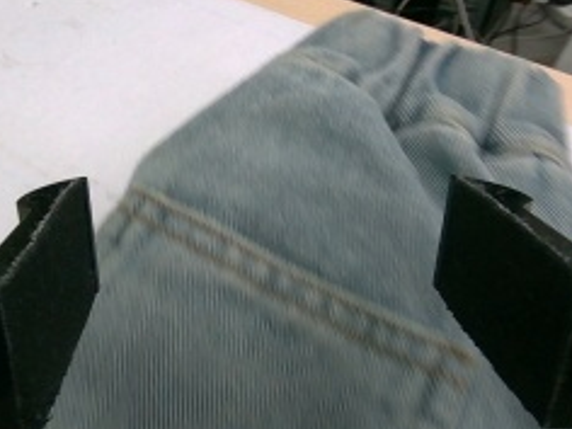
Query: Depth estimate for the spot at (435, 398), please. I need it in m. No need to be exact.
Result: 0.17 m
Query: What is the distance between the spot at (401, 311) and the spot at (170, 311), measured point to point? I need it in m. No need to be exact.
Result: 0.08 m
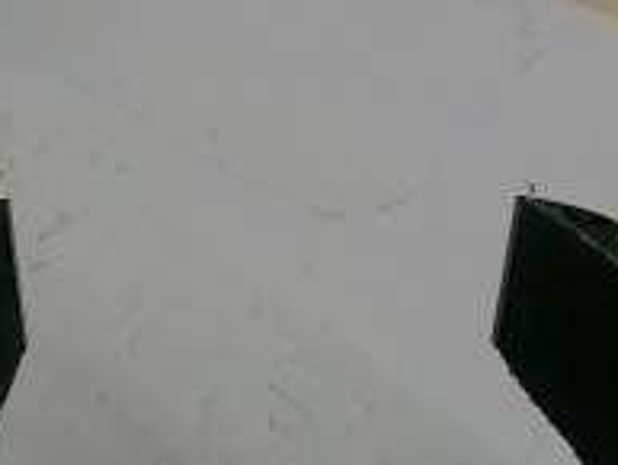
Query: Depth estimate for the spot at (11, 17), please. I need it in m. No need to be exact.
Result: 0.31 m
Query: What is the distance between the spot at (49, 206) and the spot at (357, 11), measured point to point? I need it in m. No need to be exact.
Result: 0.18 m
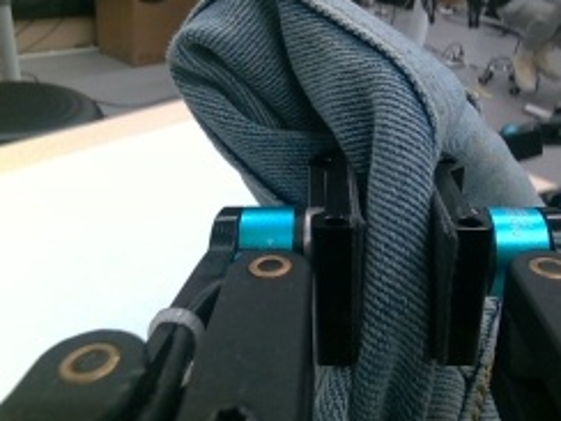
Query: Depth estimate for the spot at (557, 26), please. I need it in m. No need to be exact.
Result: 2.50 m
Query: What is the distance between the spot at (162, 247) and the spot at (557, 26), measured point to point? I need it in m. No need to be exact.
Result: 2.86 m
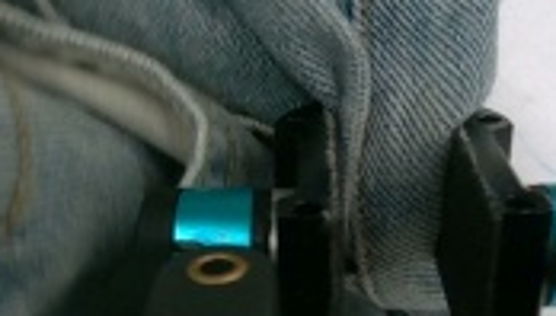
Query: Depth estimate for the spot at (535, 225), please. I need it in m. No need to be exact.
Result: 0.08 m
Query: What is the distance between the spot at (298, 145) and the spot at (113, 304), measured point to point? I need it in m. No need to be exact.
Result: 0.04 m
